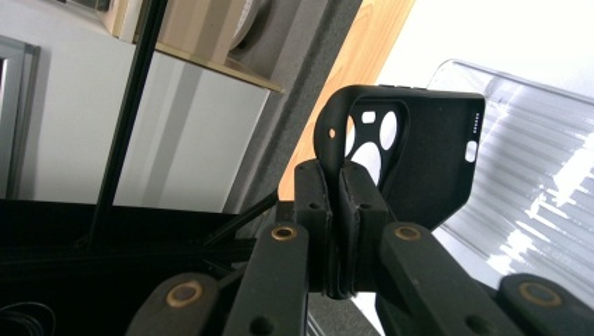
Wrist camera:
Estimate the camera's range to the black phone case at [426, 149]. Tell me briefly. It's about 15.6 centimetres away.
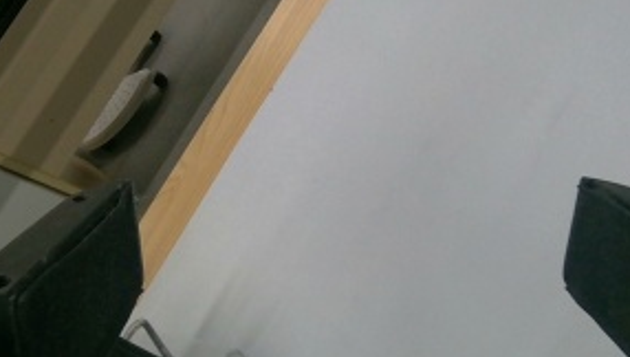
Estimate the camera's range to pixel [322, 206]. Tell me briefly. It's about 30.7 centimetres away.
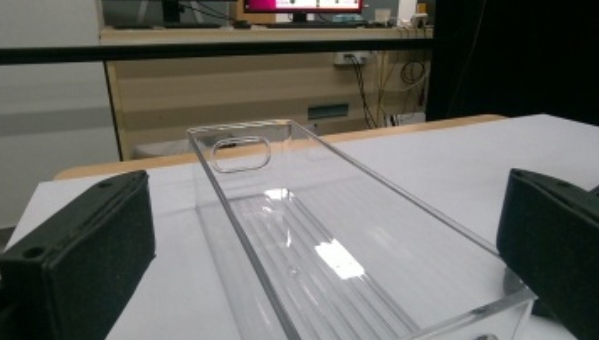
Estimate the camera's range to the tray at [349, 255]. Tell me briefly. It's about 27.3 centimetres away.
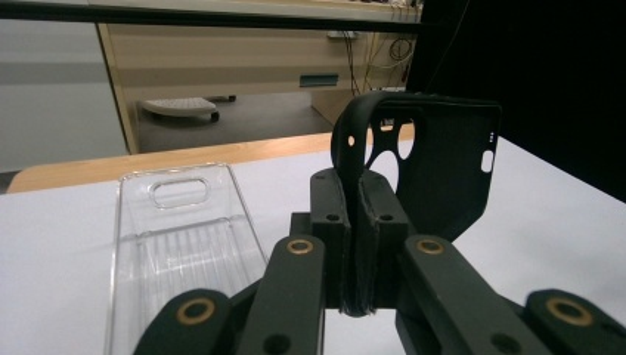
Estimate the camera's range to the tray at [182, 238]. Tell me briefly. It's about 33.2 centimetres away.
